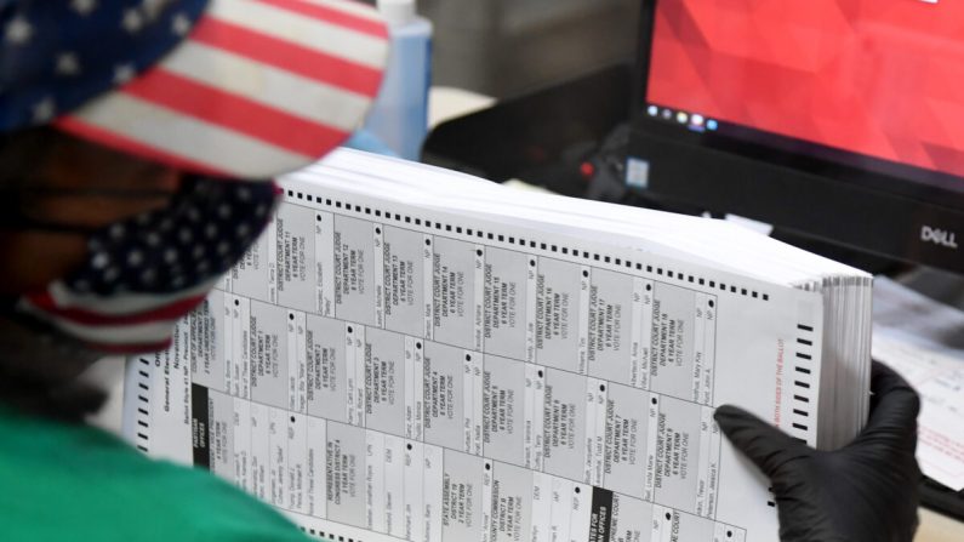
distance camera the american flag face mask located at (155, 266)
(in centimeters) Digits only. 102.3
